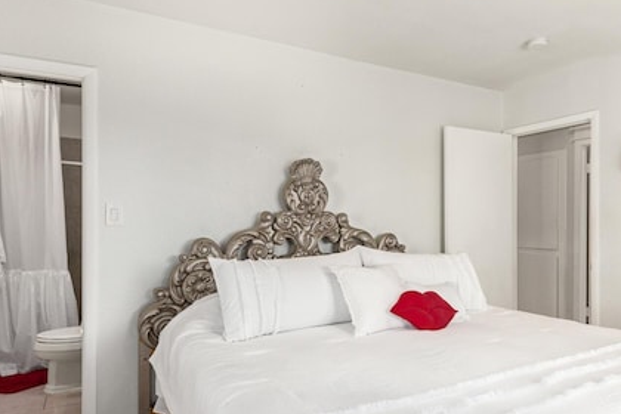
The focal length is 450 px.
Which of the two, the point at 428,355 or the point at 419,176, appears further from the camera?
the point at 419,176

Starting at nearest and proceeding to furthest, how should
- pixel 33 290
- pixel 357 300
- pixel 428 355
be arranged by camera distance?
1. pixel 428 355
2. pixel 357 300
3. pixel 33 290

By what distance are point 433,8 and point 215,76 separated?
1.34m

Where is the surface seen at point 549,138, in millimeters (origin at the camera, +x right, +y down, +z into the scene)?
(2576, -738, 4659)

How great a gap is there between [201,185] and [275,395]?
1654 millimetres

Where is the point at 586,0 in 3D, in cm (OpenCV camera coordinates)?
(145, -108, 228)

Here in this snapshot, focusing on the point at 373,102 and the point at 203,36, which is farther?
the point at 373,102

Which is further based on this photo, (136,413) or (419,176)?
(419,176)

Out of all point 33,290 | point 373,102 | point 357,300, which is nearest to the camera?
point 357,300

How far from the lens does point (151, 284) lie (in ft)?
8.68

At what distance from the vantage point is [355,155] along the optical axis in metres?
3.27

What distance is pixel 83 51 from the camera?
100 inches

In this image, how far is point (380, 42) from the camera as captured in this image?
2.91 meters

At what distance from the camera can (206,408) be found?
149 cm

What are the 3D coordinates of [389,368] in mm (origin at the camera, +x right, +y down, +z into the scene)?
(294, 597, 1612)

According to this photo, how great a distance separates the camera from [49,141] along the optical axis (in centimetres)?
412

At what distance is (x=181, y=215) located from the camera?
273 cm

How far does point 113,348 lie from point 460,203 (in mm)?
2620

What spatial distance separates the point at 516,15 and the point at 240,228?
2.04 m

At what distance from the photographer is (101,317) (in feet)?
8.31

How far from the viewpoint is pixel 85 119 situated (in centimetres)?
255

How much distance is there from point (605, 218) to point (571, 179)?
1.49 metres

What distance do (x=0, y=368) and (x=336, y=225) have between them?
3002 millimetres
